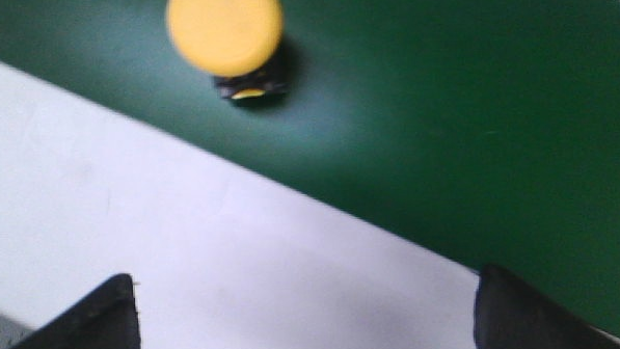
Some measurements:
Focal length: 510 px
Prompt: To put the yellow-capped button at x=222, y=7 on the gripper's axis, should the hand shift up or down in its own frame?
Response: up

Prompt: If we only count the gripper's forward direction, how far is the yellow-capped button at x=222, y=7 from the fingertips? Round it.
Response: 8 centimeters

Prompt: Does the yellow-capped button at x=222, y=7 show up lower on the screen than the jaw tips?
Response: no

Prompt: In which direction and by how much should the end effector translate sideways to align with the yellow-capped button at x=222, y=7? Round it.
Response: 3 centimeters to the left

